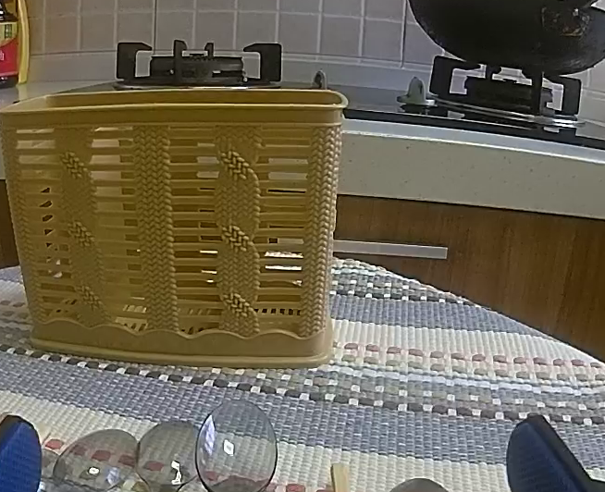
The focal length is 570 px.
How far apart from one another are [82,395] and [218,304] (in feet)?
0.30

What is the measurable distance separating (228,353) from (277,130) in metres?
0.13

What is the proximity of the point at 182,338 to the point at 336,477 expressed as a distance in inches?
4.84

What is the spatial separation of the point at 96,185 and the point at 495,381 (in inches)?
9.61

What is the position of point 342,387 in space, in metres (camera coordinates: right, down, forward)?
(0.022, 0.077, 0.302)

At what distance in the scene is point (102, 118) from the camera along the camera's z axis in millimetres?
265

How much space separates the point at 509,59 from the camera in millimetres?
659

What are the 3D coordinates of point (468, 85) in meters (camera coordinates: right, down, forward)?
(0.226, -0.219, 0.732)

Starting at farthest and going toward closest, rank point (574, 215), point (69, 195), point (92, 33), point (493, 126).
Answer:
1. point (92, 33)
2. point (493, 126)
3. point (574, 215)
4. point (69, 195)

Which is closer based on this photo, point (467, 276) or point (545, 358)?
point (545, 358)

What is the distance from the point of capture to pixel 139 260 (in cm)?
29.4

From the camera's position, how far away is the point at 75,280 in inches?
11.91

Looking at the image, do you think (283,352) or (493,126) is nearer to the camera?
(283,352)

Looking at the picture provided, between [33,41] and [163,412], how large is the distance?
37.90 inches

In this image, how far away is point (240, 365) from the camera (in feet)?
1.03

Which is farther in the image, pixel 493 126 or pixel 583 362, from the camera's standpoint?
pixel 493 126

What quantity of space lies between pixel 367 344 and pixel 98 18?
2.932 ft

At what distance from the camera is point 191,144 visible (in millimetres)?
270

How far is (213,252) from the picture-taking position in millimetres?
293

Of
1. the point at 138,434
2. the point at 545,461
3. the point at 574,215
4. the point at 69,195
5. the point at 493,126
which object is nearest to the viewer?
the point at 545,461

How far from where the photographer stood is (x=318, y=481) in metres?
0.24

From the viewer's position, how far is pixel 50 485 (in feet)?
0.71

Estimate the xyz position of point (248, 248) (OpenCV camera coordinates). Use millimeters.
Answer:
(-28, 1, 292)
